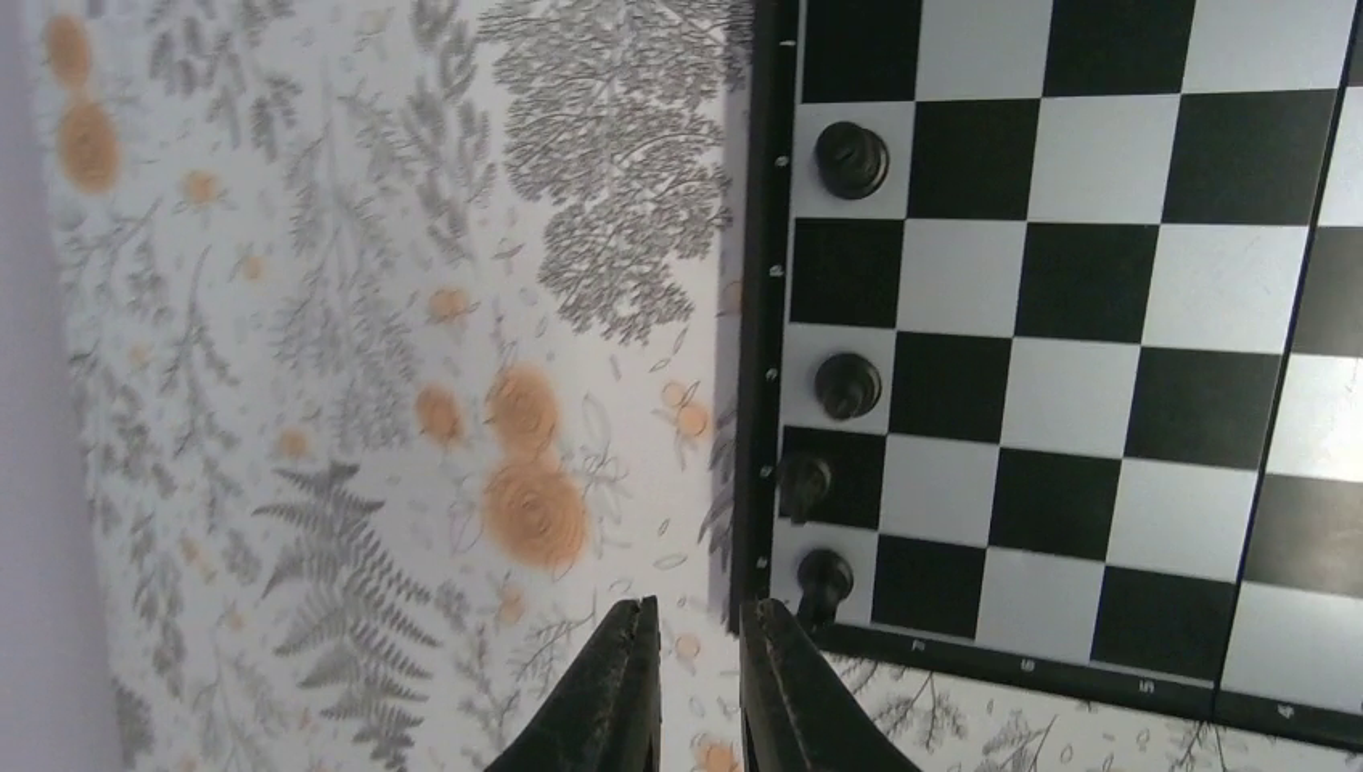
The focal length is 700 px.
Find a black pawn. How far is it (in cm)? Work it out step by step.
Pixel: (849, 148)
Opposite edges: (851, 123), (851, 198)
Size in pixels = 198 - 123 = 75 px
Real size ≈ 2.0 cm
Depth = focal length × real size / size in pixels = 700 × 2.0 / 75 = 18.7 cm
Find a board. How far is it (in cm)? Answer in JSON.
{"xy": [1076, 274], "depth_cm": 18.5}
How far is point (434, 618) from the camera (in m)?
0.30
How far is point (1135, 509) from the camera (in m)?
0.19
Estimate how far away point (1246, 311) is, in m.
0.17
